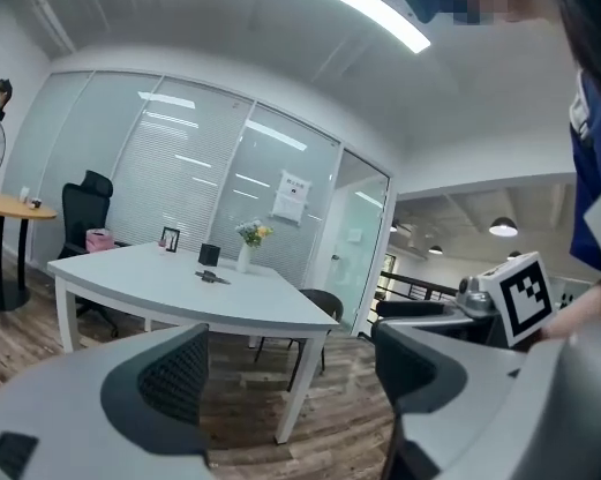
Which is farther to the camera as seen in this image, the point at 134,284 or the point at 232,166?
the point at 232,166

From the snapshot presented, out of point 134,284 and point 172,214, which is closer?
point 134,284

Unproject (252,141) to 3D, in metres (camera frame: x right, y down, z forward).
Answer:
(-0.480, -0.997, 1.583)

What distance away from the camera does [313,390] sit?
1.035 meters

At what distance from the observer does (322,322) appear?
1.902 ft

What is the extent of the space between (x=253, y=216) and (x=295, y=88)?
1683mm

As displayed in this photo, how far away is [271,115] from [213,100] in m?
0.626

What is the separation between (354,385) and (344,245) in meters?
1.517

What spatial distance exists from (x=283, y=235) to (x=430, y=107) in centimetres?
294.5

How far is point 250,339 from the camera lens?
1463 mm

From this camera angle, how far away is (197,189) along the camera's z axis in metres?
1.412

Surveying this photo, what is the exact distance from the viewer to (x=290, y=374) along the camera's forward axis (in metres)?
1.170

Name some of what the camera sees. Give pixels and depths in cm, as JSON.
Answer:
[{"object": "clip", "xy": [211, 279], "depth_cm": 67.6}]

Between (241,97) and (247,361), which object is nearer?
(247,361)

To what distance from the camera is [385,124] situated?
7.484ft

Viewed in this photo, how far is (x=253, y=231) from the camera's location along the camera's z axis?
99.3 cm

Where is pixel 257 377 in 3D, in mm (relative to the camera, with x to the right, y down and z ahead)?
(-304, 1005, 1040)

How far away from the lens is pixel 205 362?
65 mm
